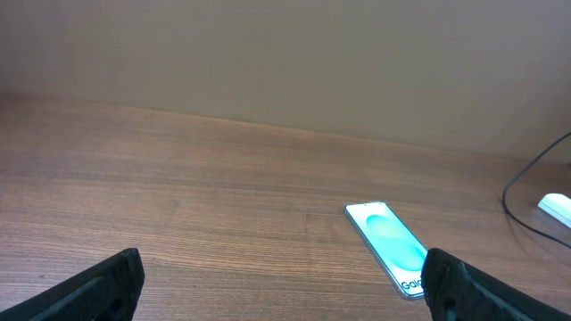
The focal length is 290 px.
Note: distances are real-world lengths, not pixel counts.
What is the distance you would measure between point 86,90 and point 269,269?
20.88 inches

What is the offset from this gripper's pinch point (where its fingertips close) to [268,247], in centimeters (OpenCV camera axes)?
(-1.9, 6.3, 23.1)

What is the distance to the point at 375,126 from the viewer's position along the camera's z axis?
638 millimetres

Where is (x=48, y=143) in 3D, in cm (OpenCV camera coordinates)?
(-35.5, -2.7, 42.8)

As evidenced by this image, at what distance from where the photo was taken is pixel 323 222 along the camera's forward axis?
14.90 inches

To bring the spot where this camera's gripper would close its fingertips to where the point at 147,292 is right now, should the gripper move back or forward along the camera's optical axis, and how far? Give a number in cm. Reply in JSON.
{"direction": "forward", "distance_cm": 16.2}

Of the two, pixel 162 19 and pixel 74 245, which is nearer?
pixel 74 245

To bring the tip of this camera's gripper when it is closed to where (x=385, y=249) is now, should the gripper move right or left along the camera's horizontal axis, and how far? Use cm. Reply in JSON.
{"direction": "right", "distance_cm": 12.0}

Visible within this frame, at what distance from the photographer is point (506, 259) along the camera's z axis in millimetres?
374

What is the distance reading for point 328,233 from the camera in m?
0.363

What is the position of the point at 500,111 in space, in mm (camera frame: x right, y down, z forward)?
(473, -109, 633)

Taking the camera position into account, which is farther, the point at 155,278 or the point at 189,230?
the point at 189,230

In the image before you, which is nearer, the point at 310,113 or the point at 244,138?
the point at 244,138

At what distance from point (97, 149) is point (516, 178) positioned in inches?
30.60

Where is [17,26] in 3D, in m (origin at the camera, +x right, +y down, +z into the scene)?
(-0.473, -0.238, 0.506)

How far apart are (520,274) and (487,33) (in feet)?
1.440

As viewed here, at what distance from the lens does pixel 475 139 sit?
66.7cm

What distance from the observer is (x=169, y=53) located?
0.541 meters

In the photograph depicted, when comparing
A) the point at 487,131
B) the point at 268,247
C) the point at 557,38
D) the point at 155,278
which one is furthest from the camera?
the point at 487,131

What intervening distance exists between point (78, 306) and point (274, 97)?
55.4 cm

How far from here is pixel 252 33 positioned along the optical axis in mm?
529

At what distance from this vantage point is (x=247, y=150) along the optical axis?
51.0 centimetres

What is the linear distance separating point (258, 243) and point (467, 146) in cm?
58.8

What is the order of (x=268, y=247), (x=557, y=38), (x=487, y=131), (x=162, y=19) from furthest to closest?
1. (x=487, y=131)
2. (x=557, y=38)
3. (x=162, y=19)
4. (x=268, y=247)

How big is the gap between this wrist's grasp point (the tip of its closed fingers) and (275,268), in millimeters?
222

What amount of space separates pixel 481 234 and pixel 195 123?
1.692 feet

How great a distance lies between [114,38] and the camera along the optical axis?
0.522 meters
